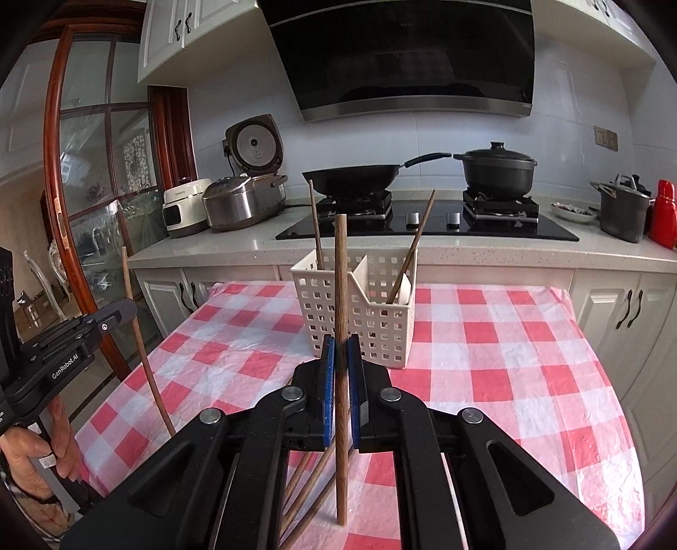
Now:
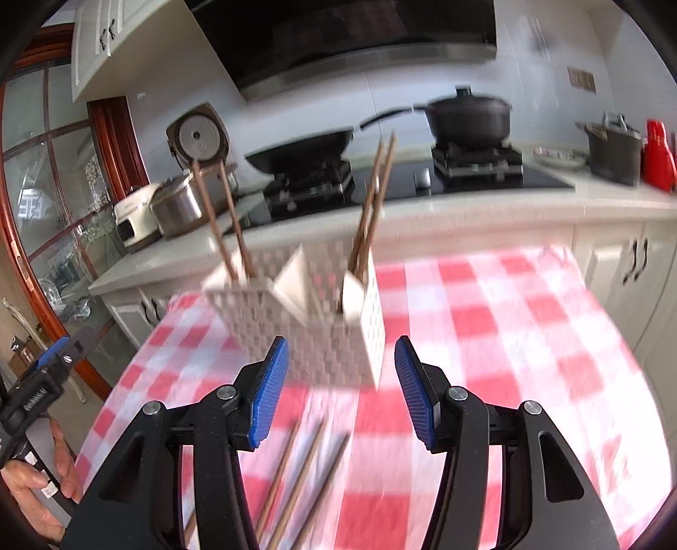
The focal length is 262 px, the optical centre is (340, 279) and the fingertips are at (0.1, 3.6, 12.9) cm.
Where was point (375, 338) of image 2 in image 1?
[411, 330]
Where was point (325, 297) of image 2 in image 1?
[375, 295]
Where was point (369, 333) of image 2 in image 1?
[409, 324]
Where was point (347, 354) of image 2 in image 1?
[391, 335]
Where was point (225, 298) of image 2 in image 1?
[309, 280]
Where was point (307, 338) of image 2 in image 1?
[366, 319]
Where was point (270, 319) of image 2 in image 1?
[337, 303]
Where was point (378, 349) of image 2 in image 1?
[410, 339]
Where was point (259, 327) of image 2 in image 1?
[327, 309]
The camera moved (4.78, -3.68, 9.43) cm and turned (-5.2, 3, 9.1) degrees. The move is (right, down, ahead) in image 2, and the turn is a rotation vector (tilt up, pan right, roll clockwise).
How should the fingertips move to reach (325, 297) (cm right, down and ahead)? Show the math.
Match in image 1: (375, 295)
Lens distortion: small
Corrected for the turn = (375, 295) rotated by (5.2, -3, -9.1) degrees = (361, 267)
Disparity in x = 361 − 325 = 36 px
Pixels from centre = 361 − 340 = 21 px
Depth = (focal length × move right − pixels from centre × move ahead) ÷ disparity = (262 × 4.78 − 21 × 9.43) ÷ 36 = (1252.36 − 198.03) ÷ 36 = 1054.33 ÷ 36 = 29.3 cm
Right of the camera = (x − centre x) × depth ÷ focal length = (325 − 340) × 29.3 ÷ 262 = -1.7 cm
Down from the camera = (y − centre y) × depth ÷ focal length = (297 − 279) × 29.3 ÷ 262 = 2.0 cm
Offset = (right, down, depth) − fingertips = (-1.7, 2.0, 29.3) − (0.1, 3.6, 12.9) = (-1.8, -1.6, 16.4) cm
Between the fingers? no
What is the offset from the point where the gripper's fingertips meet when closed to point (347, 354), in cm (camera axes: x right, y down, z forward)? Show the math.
Match in image 1: (391, 335)
Lens distortion: small
Corrected for the turn = (391, 335) rotated by (5.2, -3, -9.1) degrees = (382, 303)
Disparity in y = 303 − 354 = -51 px
Pixels from centre = 303 − 279 = 24 px
Depth = (focal length × move down − pixels from centre × move ahead) ÷ disparity = (262 × (-3.68) − 24 × 9.43) ÷ (-51) = (-964.16 − 226.32) ÷ (-51) = -1190.48 ÷ (-51) = 23.3 cm
Right of the camera ≈ 0.7 cm
Down from the camera ≈ 6.8 cm
Offset = (right, down, depth) − fingertips = (0.7, 6.8, 23.3) − (0.1, 3.6, 12.9) = (0.6, 3.2, 10.4) cm
Between the fingers? no
